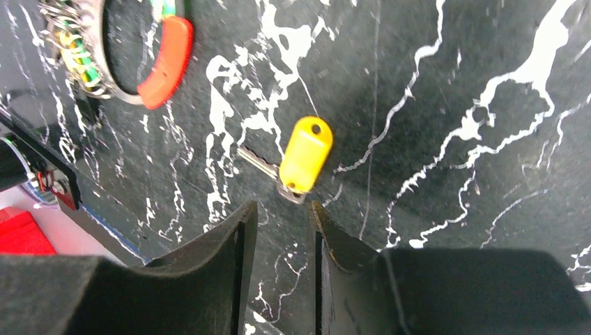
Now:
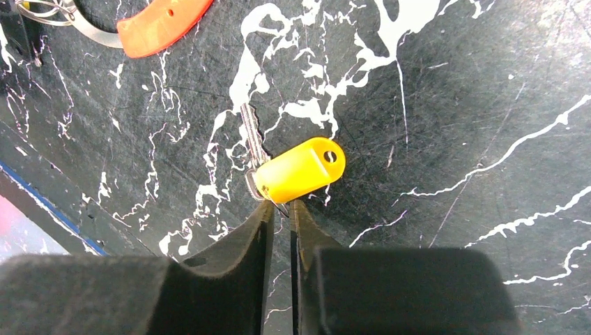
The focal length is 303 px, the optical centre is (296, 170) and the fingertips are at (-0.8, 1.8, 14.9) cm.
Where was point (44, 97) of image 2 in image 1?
[105, 149]
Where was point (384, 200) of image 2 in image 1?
[325, 179]
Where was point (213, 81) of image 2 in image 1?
[200, 114]
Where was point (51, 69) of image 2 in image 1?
[107, 128]
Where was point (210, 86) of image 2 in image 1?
[198, 118]
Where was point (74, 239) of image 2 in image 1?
[136, 259]
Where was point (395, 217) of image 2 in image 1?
[336, 191]
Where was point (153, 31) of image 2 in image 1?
[158, 88]
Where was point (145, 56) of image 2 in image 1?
[158, 106]
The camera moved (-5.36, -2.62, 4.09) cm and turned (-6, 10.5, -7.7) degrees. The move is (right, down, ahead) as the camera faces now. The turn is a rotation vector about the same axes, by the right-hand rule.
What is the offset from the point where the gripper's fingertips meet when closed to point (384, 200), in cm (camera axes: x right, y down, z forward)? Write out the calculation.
In image 1: (325, 179)
Lens distortion: small
With the camera's turn undone = (325, 179) rotated by (6, -10.5, 7.7) degrees = (270, 147)
Shift in x = 270 - 384 = -114 px
Pixels from centre = 270 - 296 = -26 px
Depth = (focal length * move right - pixels from centre * move ahead) / shift = (303 * (-5.36) - (-26) * 4.09) / (-114) = (-1624.08 - (-106.34)) / (-114) = -1517.74 / (-114) = 13.3 cm
Right of the camera = (x - centre x) * depth / focal length = (384 - 296) * 13.3 / 303 = 3.9 cm
Down from the camera = (y - centre y) * depth / focal length = (200 - 170) * 13.3 / 303 = 1.3 cm
From the fingertips = (right, down, depth) - fingertips = (3.9, 1.3, 13.3) - (-0.8, 1.8, 14.9) = (4.7, -0.5, -1.6) cm
Is that point where the fingertips would close? maybe
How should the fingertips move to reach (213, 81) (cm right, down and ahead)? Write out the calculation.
In image 1: (200, 114)
Lens distortion: small
With the camera's turn undone = (200, 114) rotated by (6, -10.5, 7.7) degrees = (142, 57)
Shift in x = 142 - 213 = -71 px
Pixels from centre = 142 - 296 = -154 px
Depth = (focal length * move right - pixels from centre * move ahead) / shift = (303 * (-5.36) - (-154) * 4.09) / (-71) = (-1624.08 - (-629.86)) / (-71) = -994.22 / (-71) = 14.0 cm
Right of the camera = (x - centre x) * depth / focal length = (213 - 296) * 14.0 / 303 = -3.8 cm
Down from the camera = (y - centre y) * depth / focal length = (81 - 170) * 14.0 / 303 = -4.1 cm
From the fingertips = (right, down, depth) - fingertips = (-3.8, -4.1, 14.0) - (-0.8, 1.8, 14.9) = (-3.0, -5.9, -0.9) cm
Is that point where the fingertips would close? no
